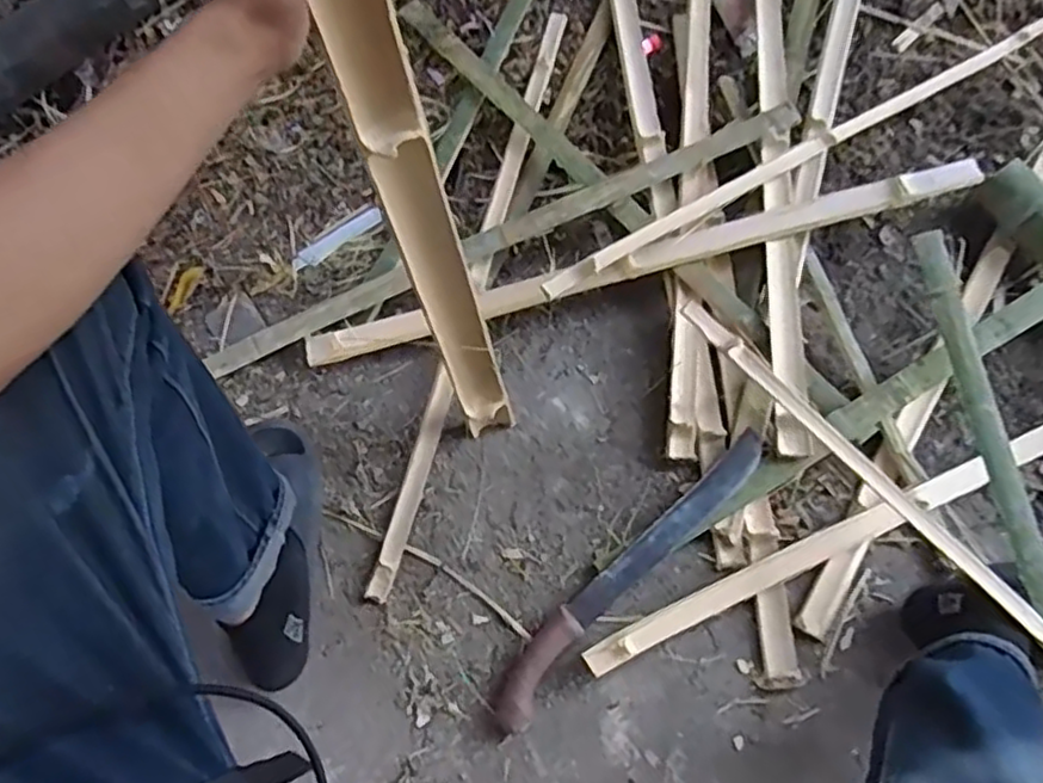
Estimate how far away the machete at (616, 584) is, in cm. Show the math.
Edges: (755, 432), (494, 718)
Actual size ~ 41.0 cm
Apparent size = sqrt((755 - 494)**2 + (718 - 432)**2) = 387 px
Focal length ~ 780 px
Depth = focal length * actual size / apparent size = 780 * 41.0 / 387 = 82.6 cm
